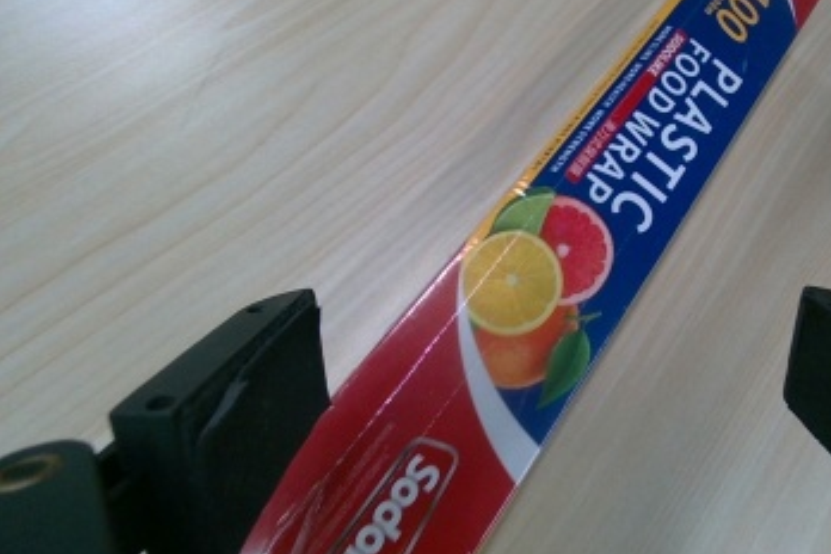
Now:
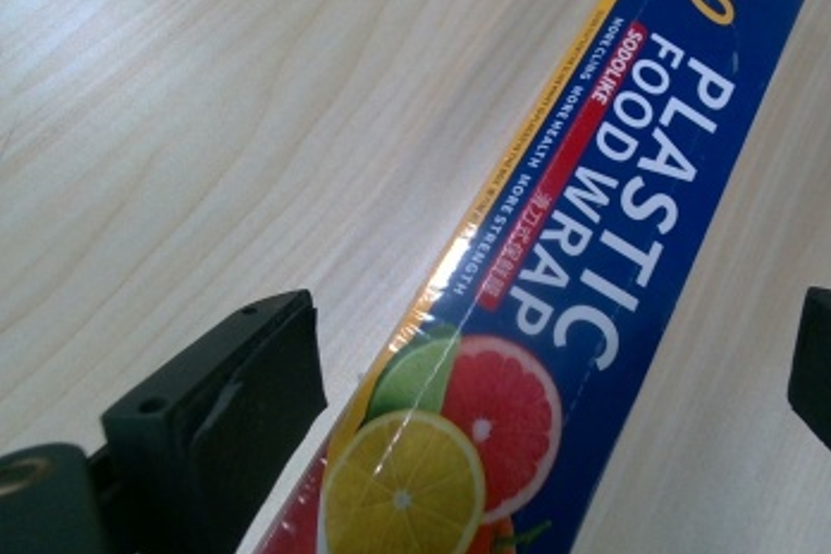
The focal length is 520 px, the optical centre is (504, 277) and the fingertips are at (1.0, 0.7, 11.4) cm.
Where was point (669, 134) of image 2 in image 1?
[696, 102]
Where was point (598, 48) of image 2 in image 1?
[653, 42]
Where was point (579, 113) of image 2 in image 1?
[638, 79]
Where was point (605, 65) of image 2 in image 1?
[657, 53]
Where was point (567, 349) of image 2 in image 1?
[619, 215]
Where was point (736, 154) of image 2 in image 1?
[739, 124]
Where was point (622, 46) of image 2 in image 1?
[670, 43]
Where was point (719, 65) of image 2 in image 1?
[734, 66]
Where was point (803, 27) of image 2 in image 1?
[798, 69]
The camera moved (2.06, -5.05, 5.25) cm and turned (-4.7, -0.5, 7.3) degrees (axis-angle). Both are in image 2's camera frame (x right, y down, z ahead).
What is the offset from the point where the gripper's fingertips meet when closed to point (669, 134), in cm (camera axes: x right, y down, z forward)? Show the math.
Match in image 1: (696, 102)
Lens distortion: small
Without the rotation = (696, 102) rotated by (4.7, 0.5, -7.3) degrees = (680, 28)
Shift in y = 28 - 134 = -106 px
Pixels from centre = 28 - 277 = -249 px
Depth = (focal length × move down - pixels from centre × move ahead) / shift = (520 × (-5.05) - (-249) × 5.25) / (-106) = (-2626 - (-1307.25)) / (-106) = -1318.75 / (-106) = 12.4 cm
Right of the camera = (x - centre x) × depth / focal length = (669 - 504) × 12.4 / 520 = 3.9 cm
Down from the camera = (y - centre y) × depth / focal length = (134 - 277) × 12.4 / 520 = -3.4 cm
Offset = (right, down, depth) - fingertips = (3.9, -3.4, 12.4) - (1.0, 0.7, 11.4) = (2.9, -4.1, 1.0) cm
Would the fingertips close on that exact spot? no
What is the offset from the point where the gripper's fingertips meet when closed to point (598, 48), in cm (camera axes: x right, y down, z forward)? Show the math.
Match in image 1: (653, 42)
Lens distortion: small
Without the rotation = (653, 42) rotated by (4.7, 0.5, -7.3) degrees = (629, -30)
Shift in y = -30 - 48 = -78 px
Pixels from centre = -30 - 277 = -307 px
Depth = (focal length × move down - pixels from centre × move ahead) / shift = (520 × (-5.05) - (-307) × 5.25) / (-78) = (-2626 - (-1611.75)) / (-78) = -1014.25 / (-78) = 13.0 cm
Right of the camera = (x - centre x) × depth / focal length = (598 - 504) × 13.0 / 520 = 2.4 cm
Down from the camera = (y - centre y) × depth / focal length = (48 - 277) × 13.0 / 520 = -5.7 cm
Offset = (right, down, depth) - fingertips = (2.4, -5.7, 13.0) - (1.0, 0.7, 11.4) = (1.4, -6.4, 1.6) cm
Would the fingertips close on that exact spot? no
